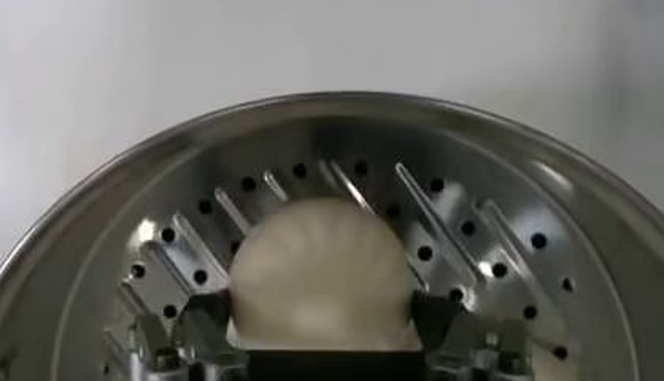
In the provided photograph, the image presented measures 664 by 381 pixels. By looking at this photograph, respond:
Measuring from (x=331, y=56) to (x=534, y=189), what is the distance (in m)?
0.192

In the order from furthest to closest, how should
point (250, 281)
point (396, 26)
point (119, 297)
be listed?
point (396, 26) → point (119, 297) → point (250, 281)

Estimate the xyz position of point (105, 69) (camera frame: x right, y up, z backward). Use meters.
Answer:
(-0.169, 0.091, -0.375)

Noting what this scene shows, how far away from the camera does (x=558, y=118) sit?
386 millimetres

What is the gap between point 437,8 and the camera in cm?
37.9

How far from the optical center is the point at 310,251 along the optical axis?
228 millimetres

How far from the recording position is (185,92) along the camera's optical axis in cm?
37.9

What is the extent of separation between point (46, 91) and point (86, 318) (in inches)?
8.32

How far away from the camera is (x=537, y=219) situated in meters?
0.246

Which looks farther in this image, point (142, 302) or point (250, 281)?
point (142, 302)

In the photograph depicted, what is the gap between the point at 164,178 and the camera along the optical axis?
0.784 ft

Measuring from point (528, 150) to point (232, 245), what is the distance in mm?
139

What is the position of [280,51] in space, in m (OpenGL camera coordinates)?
(-0.039, 0.102, -0.378)

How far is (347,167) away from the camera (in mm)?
242

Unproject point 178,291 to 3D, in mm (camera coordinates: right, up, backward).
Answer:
(-74, -48, -247)

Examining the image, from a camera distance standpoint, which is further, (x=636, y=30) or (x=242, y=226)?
(x=636, y=30)

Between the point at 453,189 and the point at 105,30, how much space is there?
0.929ft

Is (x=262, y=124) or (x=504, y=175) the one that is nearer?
(x=262, y=124)

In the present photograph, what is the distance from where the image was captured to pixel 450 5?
37.9 cm

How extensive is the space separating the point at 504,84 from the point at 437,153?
17.2cm

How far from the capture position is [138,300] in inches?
9.76

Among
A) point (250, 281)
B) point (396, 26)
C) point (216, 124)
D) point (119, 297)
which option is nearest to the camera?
point (216, 124)

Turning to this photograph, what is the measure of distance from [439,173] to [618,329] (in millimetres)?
109
